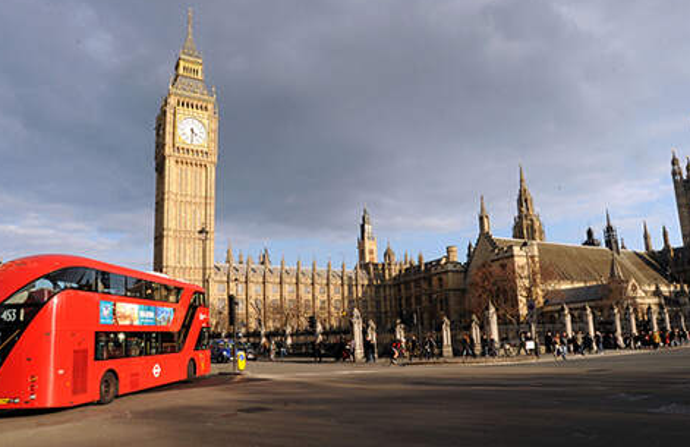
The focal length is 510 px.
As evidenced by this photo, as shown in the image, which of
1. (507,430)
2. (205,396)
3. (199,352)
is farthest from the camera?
(199,352)

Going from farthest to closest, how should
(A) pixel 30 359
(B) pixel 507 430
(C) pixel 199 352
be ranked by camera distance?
(C) pixel 199 352
(A) pixel 30 359
(B) pixel 507 430

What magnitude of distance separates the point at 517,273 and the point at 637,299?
50.2 feet

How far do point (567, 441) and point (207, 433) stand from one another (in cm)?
618

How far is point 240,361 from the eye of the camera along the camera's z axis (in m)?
27.2

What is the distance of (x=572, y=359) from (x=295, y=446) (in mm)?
28835

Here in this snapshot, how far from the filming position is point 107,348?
15.0 m

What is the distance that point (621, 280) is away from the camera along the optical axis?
202 feet

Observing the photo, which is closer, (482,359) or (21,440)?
(21,440)

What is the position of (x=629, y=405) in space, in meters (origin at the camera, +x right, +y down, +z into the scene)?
(6.23, 3.98, 11.36)

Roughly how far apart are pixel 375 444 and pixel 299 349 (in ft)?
149

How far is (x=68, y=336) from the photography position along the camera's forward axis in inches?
521

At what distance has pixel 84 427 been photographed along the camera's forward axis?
1083 centimetres

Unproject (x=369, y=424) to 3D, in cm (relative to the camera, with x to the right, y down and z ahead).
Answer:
(47, 382, 982)

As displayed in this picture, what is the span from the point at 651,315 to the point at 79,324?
56617 mm

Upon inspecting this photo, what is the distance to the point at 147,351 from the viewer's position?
17.3 meters

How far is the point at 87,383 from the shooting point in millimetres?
13938

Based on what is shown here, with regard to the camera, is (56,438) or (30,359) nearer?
(56,438)

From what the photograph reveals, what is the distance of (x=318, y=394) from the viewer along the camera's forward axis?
50.8ft

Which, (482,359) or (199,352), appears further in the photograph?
(482,359)

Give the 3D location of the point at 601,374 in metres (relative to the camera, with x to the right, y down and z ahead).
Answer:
(9.62, 5.65, 19.42)

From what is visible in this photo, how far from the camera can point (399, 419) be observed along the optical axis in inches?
404

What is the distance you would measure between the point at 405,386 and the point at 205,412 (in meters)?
7.39
